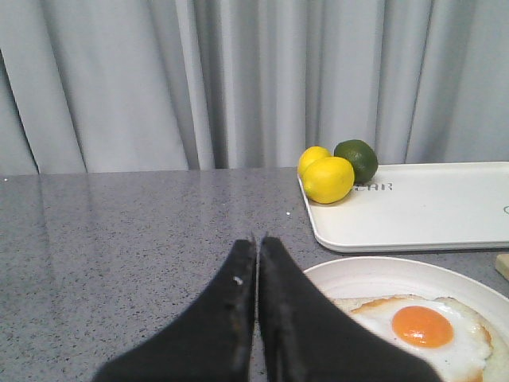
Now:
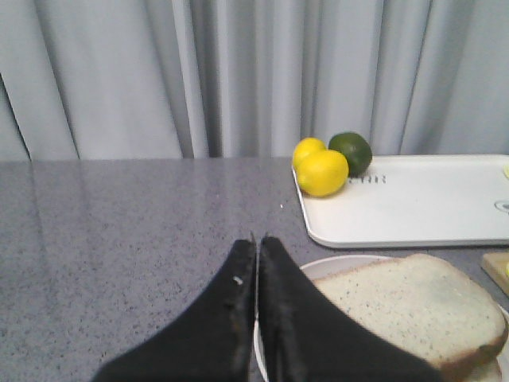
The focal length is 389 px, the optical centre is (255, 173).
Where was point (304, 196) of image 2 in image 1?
[310, 203]
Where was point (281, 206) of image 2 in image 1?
[287, 213]
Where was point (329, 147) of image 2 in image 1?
[334, 154]
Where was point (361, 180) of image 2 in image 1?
[367, 187]
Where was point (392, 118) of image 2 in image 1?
[397, 126]
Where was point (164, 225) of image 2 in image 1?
[170, 233]
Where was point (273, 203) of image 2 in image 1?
[280, 211]
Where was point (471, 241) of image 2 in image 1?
[481, 244]
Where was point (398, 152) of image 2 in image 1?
[404, 161]
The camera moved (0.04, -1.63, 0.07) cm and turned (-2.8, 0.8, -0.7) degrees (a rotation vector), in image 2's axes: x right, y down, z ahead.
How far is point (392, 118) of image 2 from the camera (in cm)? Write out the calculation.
In image 1: (397, 126)
Lens distortion: small
With the camera's turn undone = (397, 126) rotated by (2.8, -0.8, 0.7) degrees = (393, 109)
Shift in y = 109 − 118 = -9 px, too small to triangulate
Depth ≈ 71.3 cm
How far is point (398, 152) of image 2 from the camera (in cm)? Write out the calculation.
In image 1: (404, 161)
Lens distortion: small
With the camera's turn undone = (404, 161) rotated by (2.8, -0.8, 0.7) degrees = (398, 144)
Shift in y = 144 − 152 = -8 px, too small to triangulate
Depth ≈ 74.5 cm
